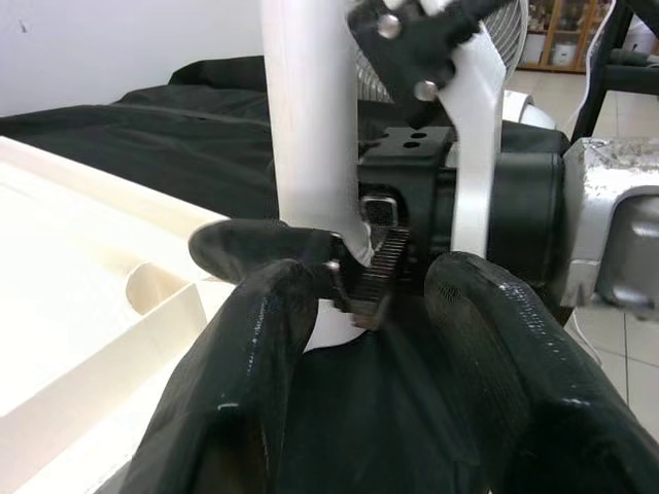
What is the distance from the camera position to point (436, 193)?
134 millimetres

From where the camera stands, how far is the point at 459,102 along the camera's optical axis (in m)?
0.12

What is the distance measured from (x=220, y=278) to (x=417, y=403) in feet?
0.33

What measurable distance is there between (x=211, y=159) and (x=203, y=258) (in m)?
0.28

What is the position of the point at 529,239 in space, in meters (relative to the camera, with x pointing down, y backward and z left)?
(-0.001, -0.127, -0.060)

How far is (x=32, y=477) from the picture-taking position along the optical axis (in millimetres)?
150

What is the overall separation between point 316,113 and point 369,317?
75 mm

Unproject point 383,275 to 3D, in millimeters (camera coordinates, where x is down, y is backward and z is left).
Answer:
(10, -132, -16)

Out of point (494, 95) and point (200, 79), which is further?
point (200, 79)

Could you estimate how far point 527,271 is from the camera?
0.13 metres

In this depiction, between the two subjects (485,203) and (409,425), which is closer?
(485,203)

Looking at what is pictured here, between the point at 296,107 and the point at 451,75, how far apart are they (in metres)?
0.06

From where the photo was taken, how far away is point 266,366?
0.06 m

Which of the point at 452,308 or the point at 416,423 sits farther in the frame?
the point at 416,423

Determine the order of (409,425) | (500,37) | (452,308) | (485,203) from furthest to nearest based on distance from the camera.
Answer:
(500,37) → (409,425) → (485,203) → (452,308)

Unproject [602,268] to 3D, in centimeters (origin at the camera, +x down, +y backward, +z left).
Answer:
(0.7, -12.3, -8.0)

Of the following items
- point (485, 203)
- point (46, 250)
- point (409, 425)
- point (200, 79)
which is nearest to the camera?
point (485, 203)

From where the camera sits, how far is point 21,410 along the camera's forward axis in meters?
0.14

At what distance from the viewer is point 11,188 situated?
1.085ft

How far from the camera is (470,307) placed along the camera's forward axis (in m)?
0.08

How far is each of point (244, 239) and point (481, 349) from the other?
9.5cm

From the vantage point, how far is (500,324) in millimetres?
67

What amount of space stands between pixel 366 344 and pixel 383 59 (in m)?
0.14
